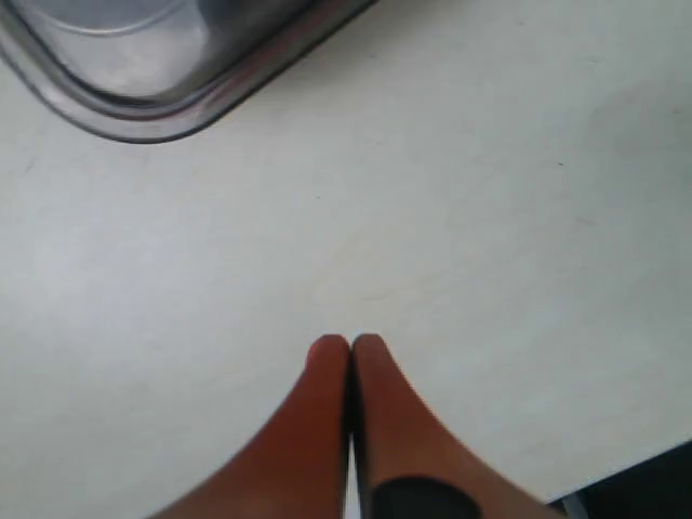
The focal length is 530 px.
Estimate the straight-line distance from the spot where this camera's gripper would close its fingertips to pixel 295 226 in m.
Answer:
0.12

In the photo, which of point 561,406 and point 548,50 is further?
point 561,406

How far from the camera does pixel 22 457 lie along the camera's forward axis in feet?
0.88

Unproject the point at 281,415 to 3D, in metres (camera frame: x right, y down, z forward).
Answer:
(-0.010, 0.028, 0.083)

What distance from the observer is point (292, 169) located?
23.0 cm

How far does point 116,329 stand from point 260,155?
107mm

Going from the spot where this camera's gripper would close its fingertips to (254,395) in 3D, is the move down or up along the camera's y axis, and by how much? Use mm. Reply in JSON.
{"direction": "down", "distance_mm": 43}

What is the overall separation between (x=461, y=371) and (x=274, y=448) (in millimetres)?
182

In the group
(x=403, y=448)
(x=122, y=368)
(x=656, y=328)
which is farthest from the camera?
(x=122, y=368)

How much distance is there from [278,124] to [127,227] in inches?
3.29

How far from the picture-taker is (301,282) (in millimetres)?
240

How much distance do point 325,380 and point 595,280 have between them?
175 mm

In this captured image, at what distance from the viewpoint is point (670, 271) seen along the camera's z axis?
8.93 inches

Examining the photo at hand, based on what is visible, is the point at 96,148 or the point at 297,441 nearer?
the point at 297,441

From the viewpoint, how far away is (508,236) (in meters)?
0.23

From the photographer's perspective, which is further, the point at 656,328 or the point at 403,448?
the point at 656,328

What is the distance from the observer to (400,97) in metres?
0.22

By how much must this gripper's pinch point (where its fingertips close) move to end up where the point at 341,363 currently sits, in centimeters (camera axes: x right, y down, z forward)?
(-0.2, -0.8, -2.0)

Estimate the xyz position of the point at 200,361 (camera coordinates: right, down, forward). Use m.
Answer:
(-0.068, 0.059, 0.251)

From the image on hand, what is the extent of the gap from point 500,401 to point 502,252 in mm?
70

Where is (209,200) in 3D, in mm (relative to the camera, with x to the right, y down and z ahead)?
(-60, -15, 236)

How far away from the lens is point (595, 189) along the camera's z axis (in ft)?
0.73

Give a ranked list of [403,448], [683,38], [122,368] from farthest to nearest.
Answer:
[122,368] > [683,38] > [403,448]

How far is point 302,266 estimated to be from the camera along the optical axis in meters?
0.24

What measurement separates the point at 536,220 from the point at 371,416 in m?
0.17

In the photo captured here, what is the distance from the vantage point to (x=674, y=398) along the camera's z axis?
237 mm

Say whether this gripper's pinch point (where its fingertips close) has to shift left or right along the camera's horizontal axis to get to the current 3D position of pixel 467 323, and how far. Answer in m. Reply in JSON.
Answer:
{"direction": "right", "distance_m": 0.053}
